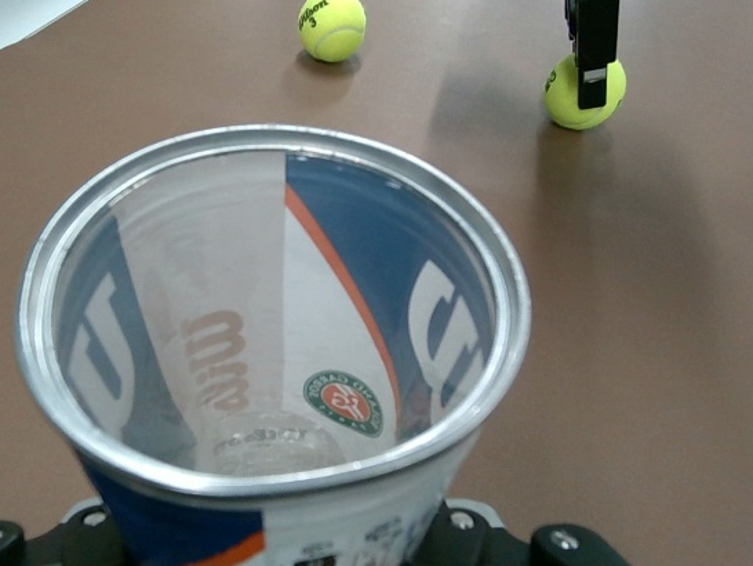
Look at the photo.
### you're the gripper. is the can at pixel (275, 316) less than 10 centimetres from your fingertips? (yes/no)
yes

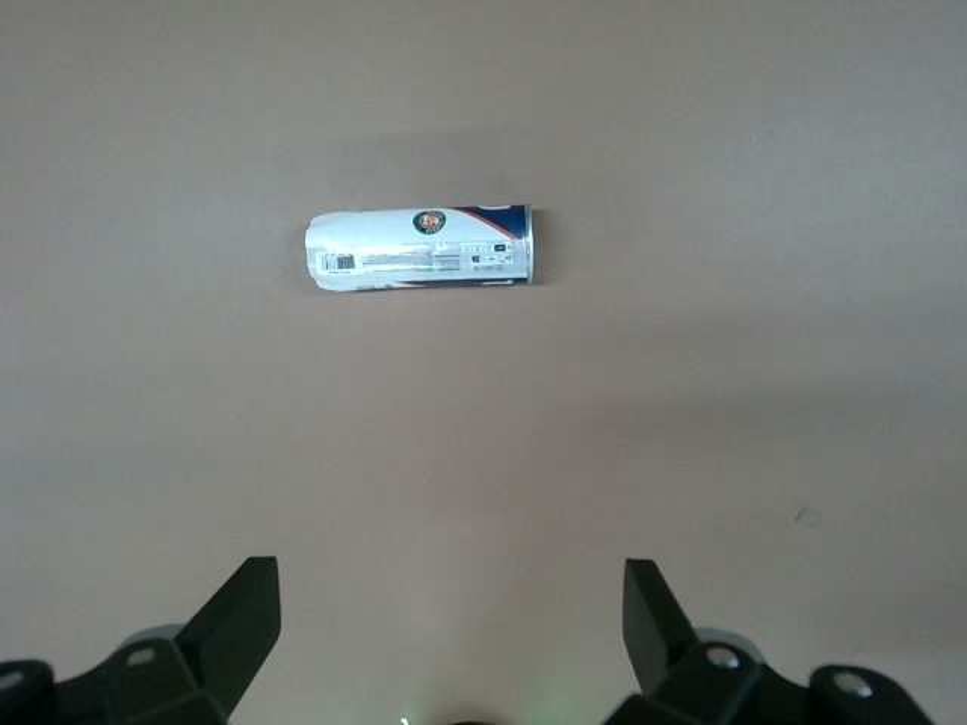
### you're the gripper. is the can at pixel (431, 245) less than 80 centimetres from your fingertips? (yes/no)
yes

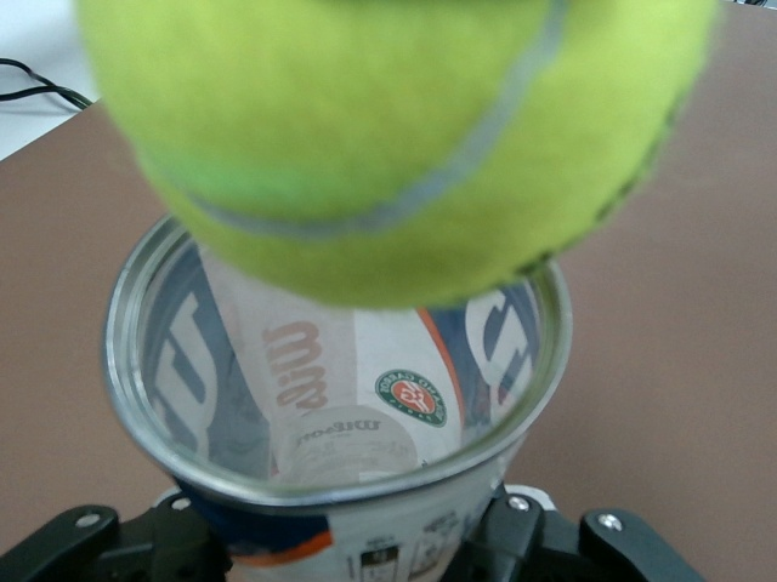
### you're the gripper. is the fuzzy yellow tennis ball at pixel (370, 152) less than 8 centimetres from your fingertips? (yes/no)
no

